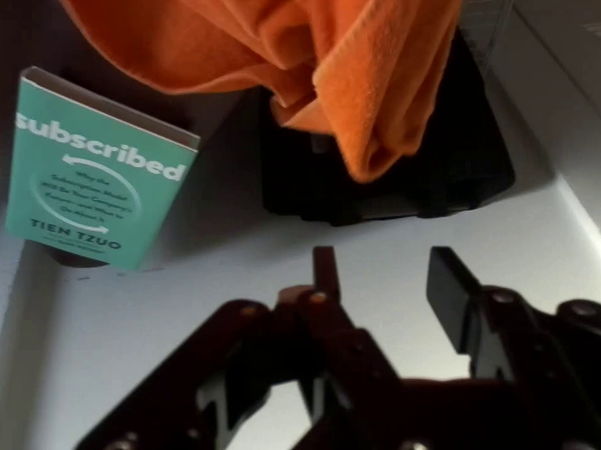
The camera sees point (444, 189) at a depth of 0.771 m.
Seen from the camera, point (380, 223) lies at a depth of 0.802 m.
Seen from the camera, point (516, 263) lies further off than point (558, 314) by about 0.634 m.
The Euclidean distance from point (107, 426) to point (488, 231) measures 0.798 m.
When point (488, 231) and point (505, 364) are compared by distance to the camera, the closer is point (505, 364).
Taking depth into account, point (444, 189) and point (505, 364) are 0.709 m apart.
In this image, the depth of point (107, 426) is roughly 0.082 m.
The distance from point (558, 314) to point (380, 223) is 0.684 m.
